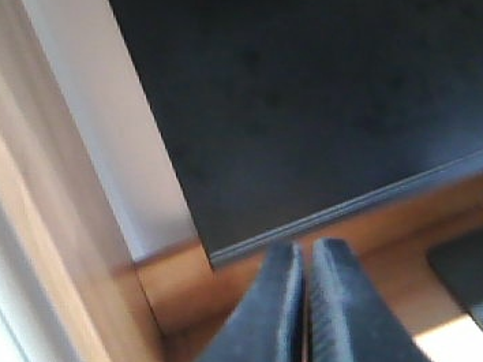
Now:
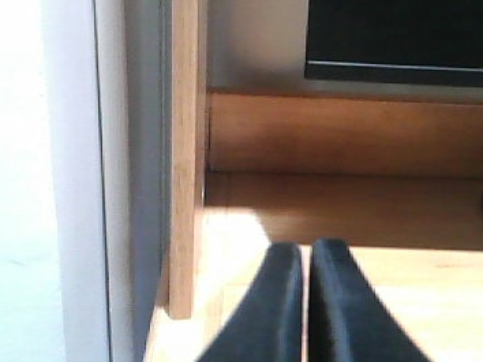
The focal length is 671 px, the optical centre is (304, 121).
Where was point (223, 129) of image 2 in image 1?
[161, 294]
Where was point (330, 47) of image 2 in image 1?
[224, 235]
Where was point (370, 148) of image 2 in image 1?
hidden
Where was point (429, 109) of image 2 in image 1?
hidden
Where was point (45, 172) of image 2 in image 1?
out of view
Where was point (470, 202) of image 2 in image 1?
[417, 268]
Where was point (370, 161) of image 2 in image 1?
hidden
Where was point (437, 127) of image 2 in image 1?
hidden
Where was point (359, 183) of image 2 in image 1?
hidden
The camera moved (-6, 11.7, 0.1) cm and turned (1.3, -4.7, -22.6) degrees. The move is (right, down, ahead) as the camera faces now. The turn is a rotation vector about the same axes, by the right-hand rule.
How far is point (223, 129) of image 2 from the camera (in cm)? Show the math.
Same point in image 1: (161, 294)
Lens distortion: small
With the camera's turn undone = (161, 294) rotated by (-1.3, 4.7, 22.6) degrees = (158, 250)
Disparity in y = 250 - 129 = 121 px
Pixels from centre = 250 - 121 = 129 px
Depth = (focal length * move down - pixels from centre * move ahead) / disparity = (671 * 11.7 - 129 * 0.1) / 121 = (7850.7 - 12.9) / 121 = 7837.8 / 121 = 64.8 cm
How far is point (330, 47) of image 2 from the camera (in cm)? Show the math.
Same point in image 1: (224, 235)
Lens distortion: small
With the camera's turn undone = (224, 235) rotated by (-1.3, 4.7, 22.6) degrees = (238, 221)
Disparity in y = 221 - 47 = 174 px
Pixels from centre = 221 - 121 = 100 px
Depth = (focal length * move down - pixels from centre * move ahead) / disparity = (671 * 11.7 - 100 * 0.1) / 174 = (7850.7 - 10) / 174 = 7840.7 / 174 = 45.1 cm
